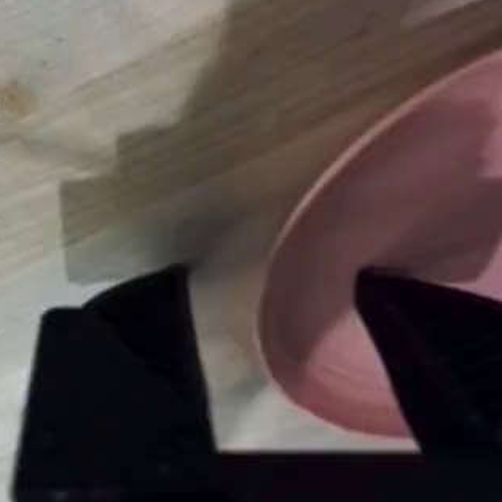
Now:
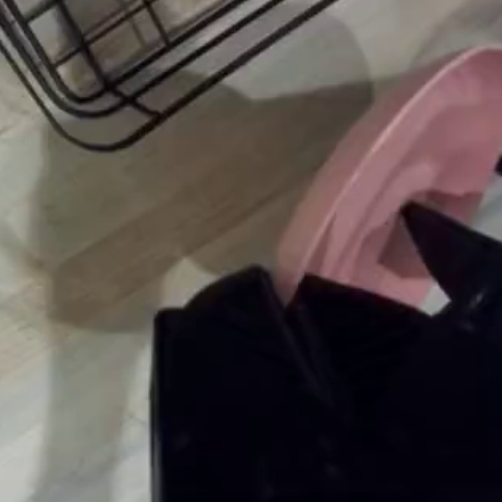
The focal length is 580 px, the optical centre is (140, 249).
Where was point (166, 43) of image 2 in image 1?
out of view
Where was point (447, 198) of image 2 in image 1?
moved
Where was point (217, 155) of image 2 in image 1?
out of view
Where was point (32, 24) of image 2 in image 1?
out of view
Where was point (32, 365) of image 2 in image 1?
[7, 285]
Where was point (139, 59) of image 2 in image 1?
out of view
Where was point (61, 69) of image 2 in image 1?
out of view
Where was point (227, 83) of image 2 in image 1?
out of view
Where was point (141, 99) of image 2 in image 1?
out of view
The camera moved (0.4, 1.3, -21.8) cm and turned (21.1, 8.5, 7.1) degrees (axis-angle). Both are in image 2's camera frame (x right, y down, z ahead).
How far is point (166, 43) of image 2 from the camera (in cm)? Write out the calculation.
In image 1: out of view, so can't triangulate
Depth by eye ≈ 35.2 cm
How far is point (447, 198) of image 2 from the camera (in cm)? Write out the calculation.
In image 1: it moved, so can't triangulate
Depth by eye ≈ 25.0 cm
